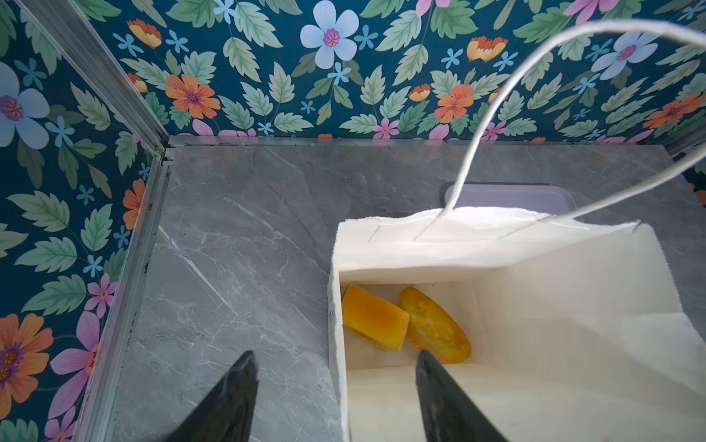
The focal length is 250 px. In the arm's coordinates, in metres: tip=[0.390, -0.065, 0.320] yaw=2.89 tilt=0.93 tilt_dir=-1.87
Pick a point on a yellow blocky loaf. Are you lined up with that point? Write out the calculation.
Yellow blocky loaf: pixel (373, 318)
Going straight down, the gripper lands at: (320, 359)
Offset right in the image ~ 0.065 m
Offset up in the image ~ 0.044 m
Image right, in the arm's axes = (cos(yaw), sin(yaw)) = (cos(2.89), sin(2.89)) = (-0.969, 0.249)
Image up, in the arm's axes = (-sin(yaw), cos(yaw)) = (-0.249, -0.969)
Move = offset right * image right + offset up * image up = 0.065 * (-0.969, 0.249) + 0.044 * (-0.249, -0.969) = (-0.074, -0.026) m
New position = tip + move = (0.390, -0.065) + (-0.074, -0.026) = (0.316, -0.091) m
Distance to move = sqrt((-0.074)**2 + (-0.026)**2) = 0.078 m
Lined up (within 0.02 m)? 0.078 >= 0.02, so no
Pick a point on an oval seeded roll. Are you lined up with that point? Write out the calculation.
Oval seeded roll: pixel (435, 333)
Going straight down, the gripper lands at: (320, 359)
Offset right in the image ~ 0.155 m
Offset up in the image ~ 0.028 m
Image right, in the arm's axes = (cos(yaw), sin(yaw)) = (cos(2.89), sin(2.89)) = (-0.969, 0.249)
Image up, in the arm's axes = (-sin(yaw), cos(yaw)) = (-0.249, -0.969)
Move = offset right * image right + offset up * image up = 0.155 * (-0.969, 0.249) + 0.028 * (-0.249, -0.969) = (-0.157, 0.011) m
New position = tip + move = (0.390, -0.065) + (-0.157, 0.011) = (0.233, -0.054) m
Distance to move = sqrt((-0.157)**2 + 0.011**2) = 0.157 m
Lined up (within 0.02 m)? 0.157 >= 0.02, so no
